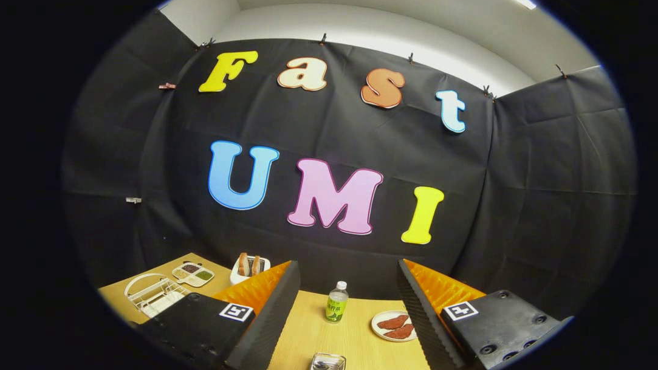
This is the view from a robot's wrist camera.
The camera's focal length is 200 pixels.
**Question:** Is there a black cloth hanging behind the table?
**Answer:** Yes, a black cloth hangs behind the table.

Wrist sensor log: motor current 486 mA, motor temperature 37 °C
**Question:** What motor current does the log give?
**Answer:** 486 mA

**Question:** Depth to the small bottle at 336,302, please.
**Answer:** about 48.6 cm

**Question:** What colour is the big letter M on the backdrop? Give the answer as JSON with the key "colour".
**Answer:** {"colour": "pink"}

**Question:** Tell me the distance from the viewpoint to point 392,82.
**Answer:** about 79.8 cm

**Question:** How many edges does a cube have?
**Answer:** 12 edges

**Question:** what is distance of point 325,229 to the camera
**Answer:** about 77.0 cm

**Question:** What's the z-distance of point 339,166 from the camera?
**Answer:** about 78.0 cm

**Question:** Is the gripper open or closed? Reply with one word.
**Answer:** Open

